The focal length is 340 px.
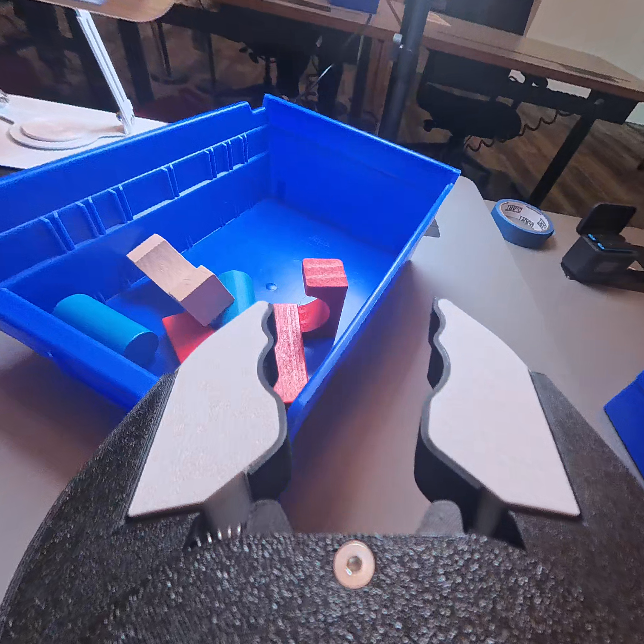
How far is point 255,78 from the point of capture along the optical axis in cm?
276.8

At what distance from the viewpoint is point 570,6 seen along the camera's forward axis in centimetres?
326.0

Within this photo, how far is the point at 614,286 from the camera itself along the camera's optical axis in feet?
1.491

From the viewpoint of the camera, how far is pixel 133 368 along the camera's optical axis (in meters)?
0.199

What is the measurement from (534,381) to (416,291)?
270 mm

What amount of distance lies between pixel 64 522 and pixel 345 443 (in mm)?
189

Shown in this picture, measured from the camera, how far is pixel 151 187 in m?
0.287

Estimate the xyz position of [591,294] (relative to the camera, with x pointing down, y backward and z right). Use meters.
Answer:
(-0.037, -0.435, 0.372)

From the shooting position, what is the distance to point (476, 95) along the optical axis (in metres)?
1.790

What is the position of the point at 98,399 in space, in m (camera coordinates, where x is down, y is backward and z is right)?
(0.051, -0.240, -0.143)

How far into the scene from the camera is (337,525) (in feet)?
0.662

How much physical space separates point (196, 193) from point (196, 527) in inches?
12.51

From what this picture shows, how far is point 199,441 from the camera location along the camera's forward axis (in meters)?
0.075

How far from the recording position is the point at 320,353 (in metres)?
0.279

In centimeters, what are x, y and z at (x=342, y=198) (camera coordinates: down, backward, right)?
(-13.4, -37.3, 2.6)

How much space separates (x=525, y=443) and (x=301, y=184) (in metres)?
0.376

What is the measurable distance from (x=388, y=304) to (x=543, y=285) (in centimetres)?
26.0

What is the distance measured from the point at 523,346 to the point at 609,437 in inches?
4.32
